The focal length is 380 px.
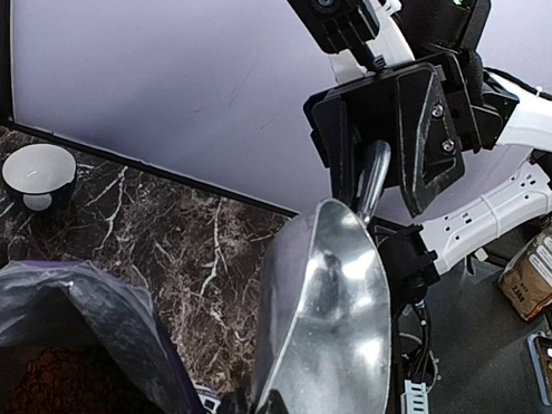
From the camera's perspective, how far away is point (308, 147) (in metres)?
0.655

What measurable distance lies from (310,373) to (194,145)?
60.4 cm

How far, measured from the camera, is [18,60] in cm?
57.4

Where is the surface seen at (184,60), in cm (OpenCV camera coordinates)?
(-14.3, -23.4, 56.9)

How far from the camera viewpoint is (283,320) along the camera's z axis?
0.098 m

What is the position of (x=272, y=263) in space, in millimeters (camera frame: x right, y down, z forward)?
(-1, 18, 121)

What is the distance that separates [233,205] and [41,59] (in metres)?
0.450

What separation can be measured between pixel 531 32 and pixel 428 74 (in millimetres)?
485

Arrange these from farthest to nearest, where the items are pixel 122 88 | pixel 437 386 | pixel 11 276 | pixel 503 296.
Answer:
1. pixel 503 296
2. pixel 122 88
3. pixel 437 386
4. pixel 11 276

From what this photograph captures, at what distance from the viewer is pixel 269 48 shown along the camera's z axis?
1.795ft

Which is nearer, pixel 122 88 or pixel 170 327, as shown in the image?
pixel 170 327

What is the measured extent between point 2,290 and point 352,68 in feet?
0.703

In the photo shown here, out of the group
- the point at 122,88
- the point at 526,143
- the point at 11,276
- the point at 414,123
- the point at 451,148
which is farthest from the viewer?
the point at 122,88

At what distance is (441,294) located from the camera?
25.52 inches

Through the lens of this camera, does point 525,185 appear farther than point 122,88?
No

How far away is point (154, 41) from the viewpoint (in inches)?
21.64

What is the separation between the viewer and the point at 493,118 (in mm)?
275

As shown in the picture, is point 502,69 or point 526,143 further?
point 502,69

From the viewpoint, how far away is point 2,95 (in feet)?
1.952

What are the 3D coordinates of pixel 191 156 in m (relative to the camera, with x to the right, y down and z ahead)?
(-0.155, -0.092, 0.687)

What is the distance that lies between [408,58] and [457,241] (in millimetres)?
313

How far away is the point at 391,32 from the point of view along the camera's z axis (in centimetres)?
19.9

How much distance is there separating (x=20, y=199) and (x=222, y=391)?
0.362 meters
